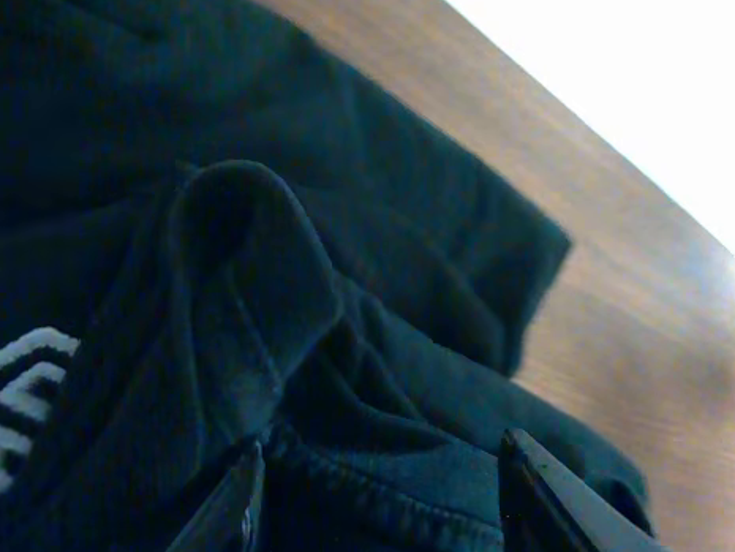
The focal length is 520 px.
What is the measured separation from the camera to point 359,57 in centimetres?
30.5

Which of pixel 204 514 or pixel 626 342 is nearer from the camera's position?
pixel 204 514

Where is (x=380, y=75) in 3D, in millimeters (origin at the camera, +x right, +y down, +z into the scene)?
(8, -123, 314)

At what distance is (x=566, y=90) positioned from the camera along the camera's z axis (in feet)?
1.354

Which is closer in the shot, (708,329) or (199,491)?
(199,491)

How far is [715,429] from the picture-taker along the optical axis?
521 mm

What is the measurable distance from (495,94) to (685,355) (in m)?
0.333

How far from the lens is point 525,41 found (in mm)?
374

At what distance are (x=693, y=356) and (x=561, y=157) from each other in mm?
268

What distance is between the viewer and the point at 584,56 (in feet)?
1.224

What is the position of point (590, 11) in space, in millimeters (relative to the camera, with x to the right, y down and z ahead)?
(150, -177, 337)

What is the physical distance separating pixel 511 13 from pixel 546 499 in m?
0.364

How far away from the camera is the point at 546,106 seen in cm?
40.9

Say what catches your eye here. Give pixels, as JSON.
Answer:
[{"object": "white hexagon logo", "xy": [5, 432]}, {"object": "black fabric", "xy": [272, 306]}]

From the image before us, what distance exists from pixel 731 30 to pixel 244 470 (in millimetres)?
405

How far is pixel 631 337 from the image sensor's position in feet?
1.464

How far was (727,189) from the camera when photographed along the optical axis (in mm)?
492

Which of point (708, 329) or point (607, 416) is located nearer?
point (607, 416)
